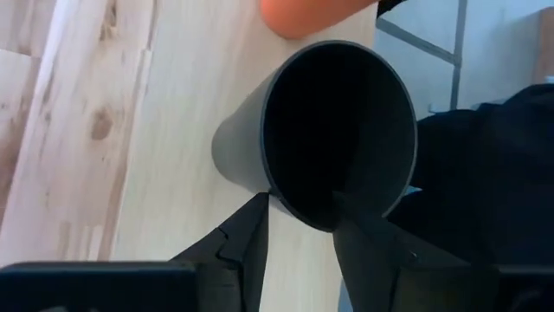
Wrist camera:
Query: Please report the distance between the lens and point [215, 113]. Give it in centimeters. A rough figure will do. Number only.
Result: 22
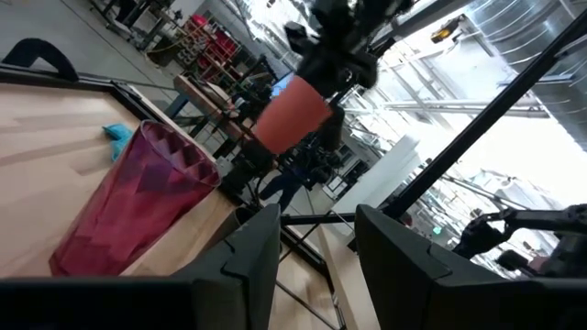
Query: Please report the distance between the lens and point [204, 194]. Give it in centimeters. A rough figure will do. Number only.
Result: 28
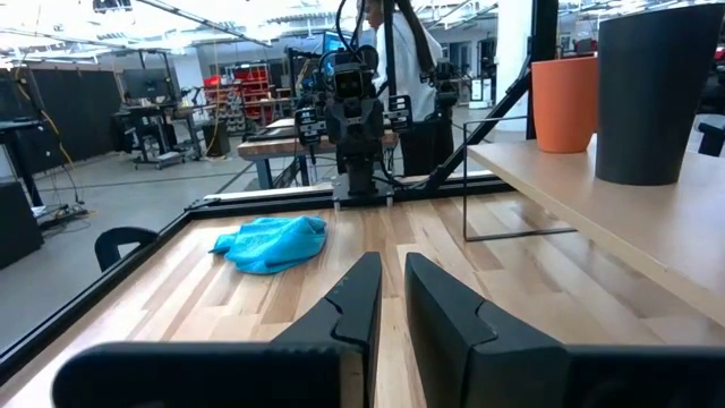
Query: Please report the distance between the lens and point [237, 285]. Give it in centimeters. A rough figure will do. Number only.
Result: 50
